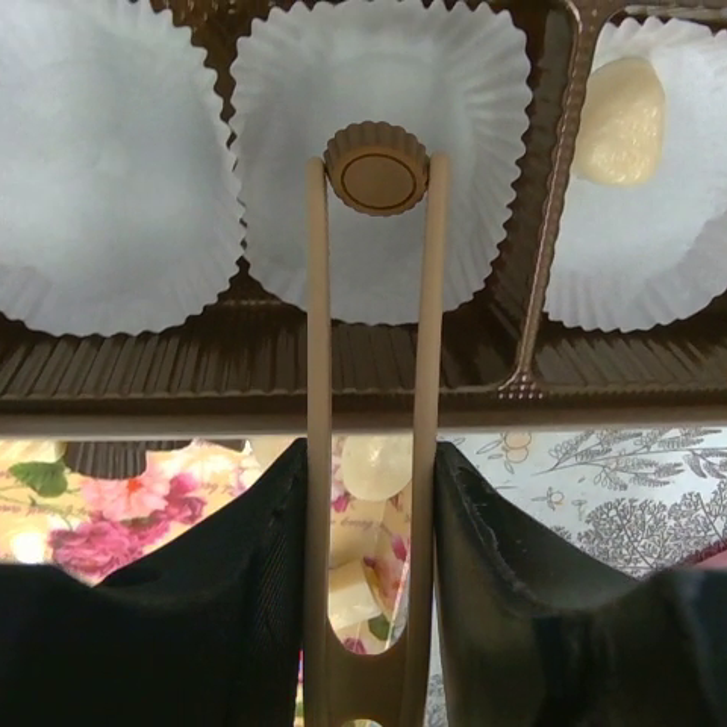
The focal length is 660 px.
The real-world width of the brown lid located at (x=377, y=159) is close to 0.02 m.
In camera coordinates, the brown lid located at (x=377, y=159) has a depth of 0.14 m.
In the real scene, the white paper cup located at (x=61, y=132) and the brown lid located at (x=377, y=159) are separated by 0.09 m, point to point.
